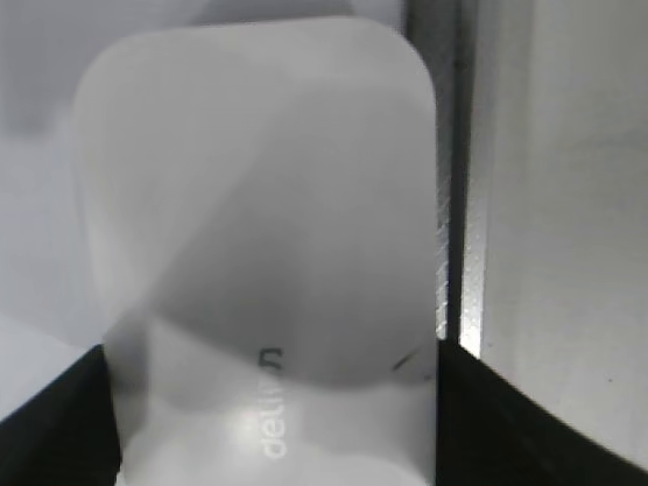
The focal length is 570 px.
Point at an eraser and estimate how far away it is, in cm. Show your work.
Location: (265, 293)
Opposite edges: (103, 290), (435, 285)
Span in pixels = √((435 − 103)² + (290 − 285)²) = 332 px
Physical span ≈ 5.8 cm
Distance = focal length × physical span ÷ span in pixels = 570 × 5.8 ÷ 332 = 10.0 cm
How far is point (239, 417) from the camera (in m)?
0.105
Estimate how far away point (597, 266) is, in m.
0.137
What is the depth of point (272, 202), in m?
0.097
